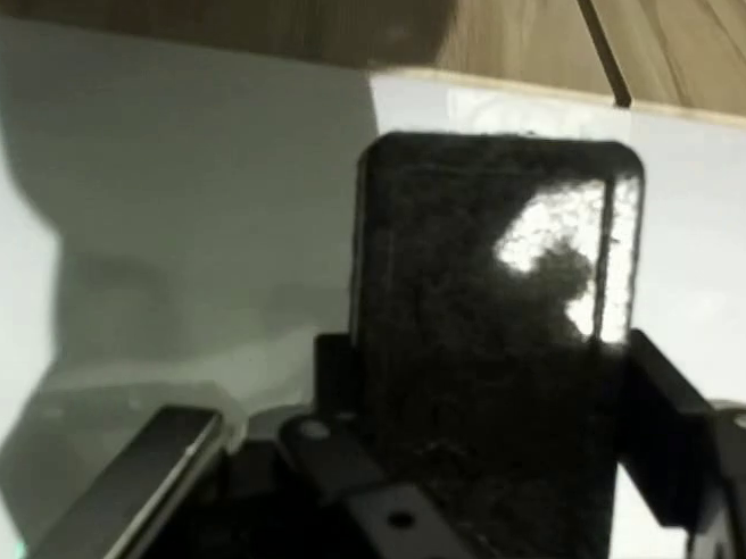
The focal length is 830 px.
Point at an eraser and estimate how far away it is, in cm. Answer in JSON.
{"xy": [488, 342], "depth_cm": 15.7}
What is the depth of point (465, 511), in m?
0.158
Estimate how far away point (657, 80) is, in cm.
48.8
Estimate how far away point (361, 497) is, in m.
0.099
